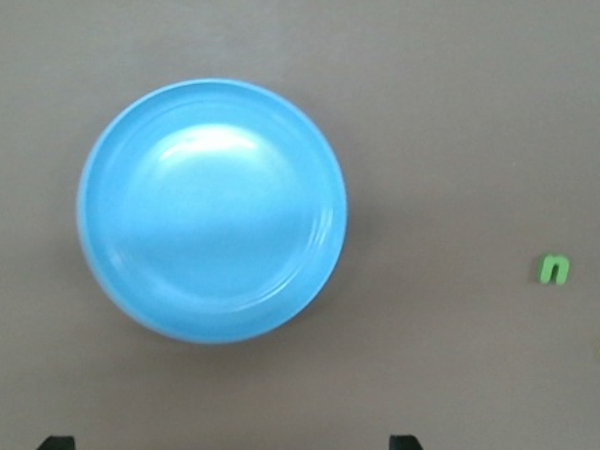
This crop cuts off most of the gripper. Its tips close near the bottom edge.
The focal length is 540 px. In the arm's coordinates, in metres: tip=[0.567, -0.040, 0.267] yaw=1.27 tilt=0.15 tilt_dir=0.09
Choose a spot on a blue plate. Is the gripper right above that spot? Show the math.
Blue plate: at (213, 208)
Going straight down, the gripper lands at: (234, 250)
Offset right in the picture: about -0.014 m
Offset up in the picture: about 0.033 m
Picture right, in the arm's axes = (cos(yaw), sin(yaw)) = (cos(1.27), sin(1.27)) = (0.296, 0.955)
Picture up, in the arm's axes = (-sin(yaw), cos(yaw)) = (-0.955, 0.296)
Move = offset right * picture right + offset up * picture up = -0.014 * (0.296, 0.955) + 0.033 * (-0.955, 0.296) = (-0.036, -0.004) m
New position = tip + move = (0.567, -0.040) + (-0.036, -0.004) = (0.531, -0.044) m
Distance to move = sqrt((-0.036)^2 + (-0.004)^2) = 0.036 m
Lined up (within 0.02 m)? 0.036 >= 0.02, so no
